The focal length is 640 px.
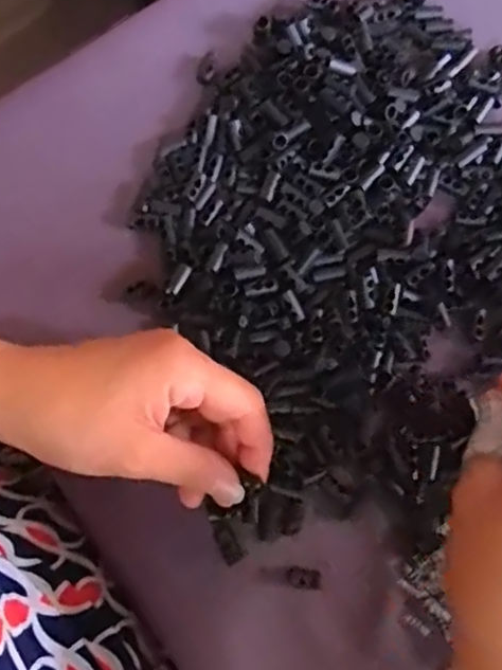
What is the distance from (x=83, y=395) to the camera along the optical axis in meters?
0.270

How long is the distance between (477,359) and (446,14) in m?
0.215

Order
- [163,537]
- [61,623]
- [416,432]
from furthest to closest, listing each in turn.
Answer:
[163,537], [416,432], [61,623]

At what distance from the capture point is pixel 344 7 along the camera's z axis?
1.249 feet

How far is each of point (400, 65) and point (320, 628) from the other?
12.46 inches

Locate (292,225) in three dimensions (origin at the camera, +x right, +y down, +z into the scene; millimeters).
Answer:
(23, -62, 353)

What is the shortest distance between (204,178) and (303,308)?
95mm

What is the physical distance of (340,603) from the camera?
1.102ft

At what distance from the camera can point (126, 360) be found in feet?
0.911

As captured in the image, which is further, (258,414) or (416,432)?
(416,432)

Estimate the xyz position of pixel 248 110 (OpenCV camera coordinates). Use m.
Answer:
(-0.002, -0.133, 0.368)

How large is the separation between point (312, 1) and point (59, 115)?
17.2 centimetres

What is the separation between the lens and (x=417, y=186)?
0.365 m

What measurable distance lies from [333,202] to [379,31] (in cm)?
11.6

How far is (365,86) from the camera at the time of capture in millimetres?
365

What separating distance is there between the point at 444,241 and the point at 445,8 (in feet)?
0.497

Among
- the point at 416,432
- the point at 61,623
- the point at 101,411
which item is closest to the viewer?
the point at 101,411

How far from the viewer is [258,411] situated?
0.295 m

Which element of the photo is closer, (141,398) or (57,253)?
(141,398)

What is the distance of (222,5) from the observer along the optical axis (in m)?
0.386

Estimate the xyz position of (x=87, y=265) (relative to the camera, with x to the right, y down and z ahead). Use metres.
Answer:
(-0.094, -0.041, 0.359)

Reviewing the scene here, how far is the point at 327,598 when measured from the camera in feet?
1.104

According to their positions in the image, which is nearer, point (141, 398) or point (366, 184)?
point (141, 398)
